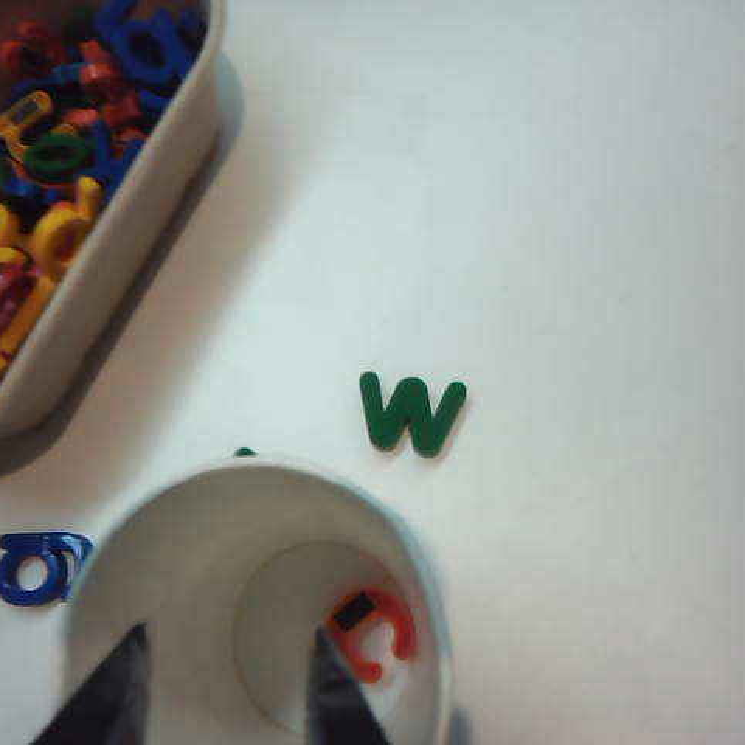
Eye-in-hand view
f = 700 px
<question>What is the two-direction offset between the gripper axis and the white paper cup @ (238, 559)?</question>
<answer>Left by 0.007 m, down by 0.057 m</answer>
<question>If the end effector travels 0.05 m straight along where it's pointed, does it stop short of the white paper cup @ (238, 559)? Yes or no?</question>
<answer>Yes</answer>
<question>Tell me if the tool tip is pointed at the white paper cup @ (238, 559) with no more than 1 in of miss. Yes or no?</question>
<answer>No</answer>
